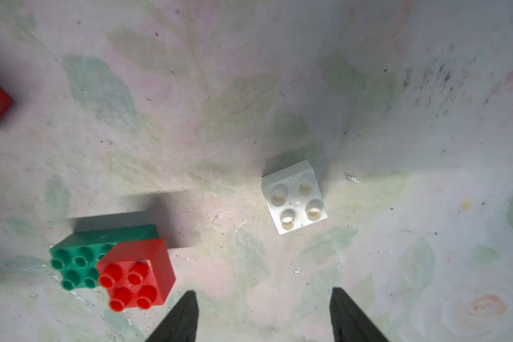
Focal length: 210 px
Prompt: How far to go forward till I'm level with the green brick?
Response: 4.2 centimeters

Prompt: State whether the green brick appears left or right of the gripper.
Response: left

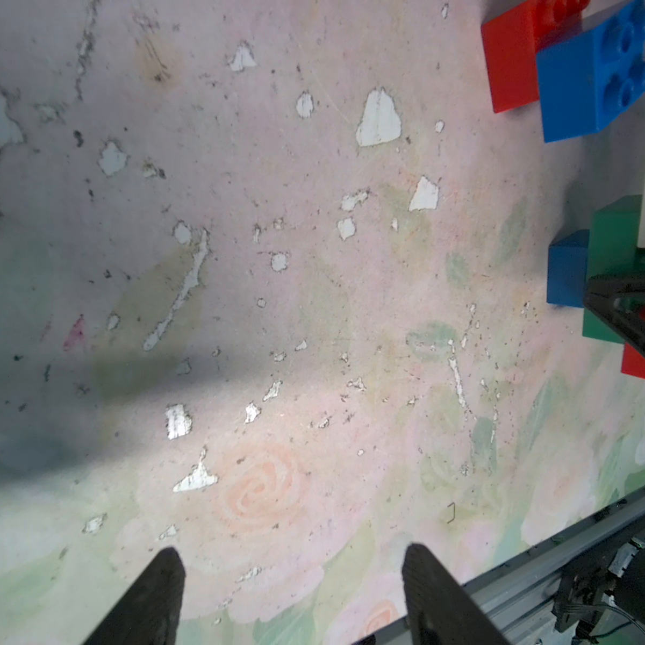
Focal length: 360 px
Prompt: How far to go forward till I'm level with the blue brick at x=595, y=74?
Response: 8.9 centimeters

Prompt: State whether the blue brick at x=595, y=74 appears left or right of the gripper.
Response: right

